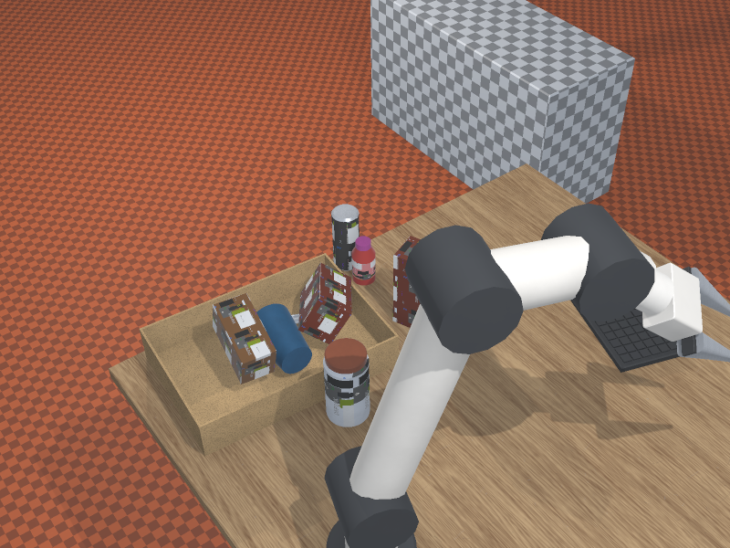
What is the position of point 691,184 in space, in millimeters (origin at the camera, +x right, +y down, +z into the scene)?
(1084, -299, 3152)

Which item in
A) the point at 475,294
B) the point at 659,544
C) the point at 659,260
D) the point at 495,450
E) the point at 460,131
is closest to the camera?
the point at 475,294

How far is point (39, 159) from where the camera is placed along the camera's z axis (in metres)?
3.309

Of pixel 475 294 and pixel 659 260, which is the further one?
pixel 659 260

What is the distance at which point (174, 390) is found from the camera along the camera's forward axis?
1.591 metres

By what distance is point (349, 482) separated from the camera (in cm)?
129.3

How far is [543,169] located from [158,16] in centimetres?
204.7

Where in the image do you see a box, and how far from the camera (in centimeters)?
(325, 303), 165.5 centimeters

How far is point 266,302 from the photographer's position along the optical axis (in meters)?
1.812

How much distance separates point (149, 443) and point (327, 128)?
1.460 m

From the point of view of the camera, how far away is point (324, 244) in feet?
9.691

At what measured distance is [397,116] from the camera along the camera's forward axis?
333.9 cm

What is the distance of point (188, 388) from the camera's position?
65.82 inches

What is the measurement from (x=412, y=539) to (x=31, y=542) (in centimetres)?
117.4

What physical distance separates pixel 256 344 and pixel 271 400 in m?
0.096

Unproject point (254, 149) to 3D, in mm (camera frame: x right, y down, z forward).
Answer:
(-390, -438, 3335)

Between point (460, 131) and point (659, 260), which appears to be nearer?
point (659, 260)

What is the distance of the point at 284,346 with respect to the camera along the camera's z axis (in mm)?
1645

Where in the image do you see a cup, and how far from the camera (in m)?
(286, 338), 1.653 m
